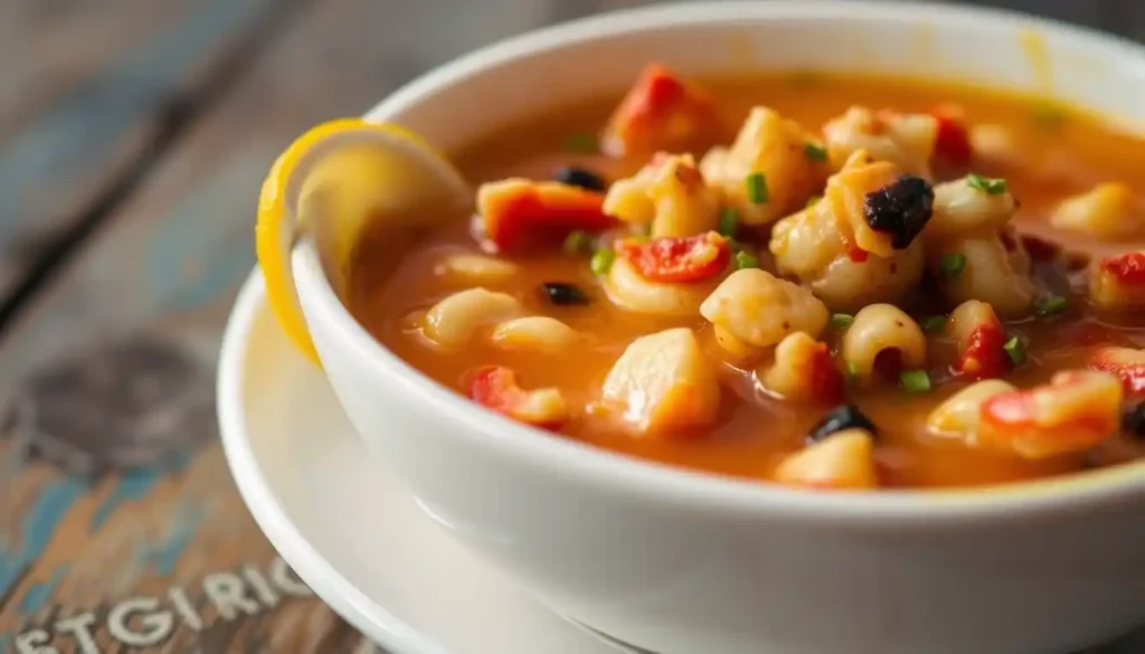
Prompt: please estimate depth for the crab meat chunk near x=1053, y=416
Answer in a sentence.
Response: In camera coordinates, the crab meat chunk near x=1053, y=416 has a depth of 317 mm.

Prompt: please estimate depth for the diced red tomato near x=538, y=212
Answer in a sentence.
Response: In camera coordinates, the diced red tomato near x=538, y=212 has a depth of 397 mm.

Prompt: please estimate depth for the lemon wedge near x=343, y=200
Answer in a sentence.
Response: In camera coordinates, the lemon wedge near x=343, y=200 has a depth of 391 mm.

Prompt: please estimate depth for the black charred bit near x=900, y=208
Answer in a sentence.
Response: In camera coordinates, the black charred bit near x=900, y=208 has a depth of 354 mm.

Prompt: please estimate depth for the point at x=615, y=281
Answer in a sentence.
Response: In camera coordinates, the point at x=615, y=281 has a depth of 377 mm.

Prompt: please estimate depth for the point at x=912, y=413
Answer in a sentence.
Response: In camera coordinates, the point at x=912, y=413 has a depth of 342 mm.

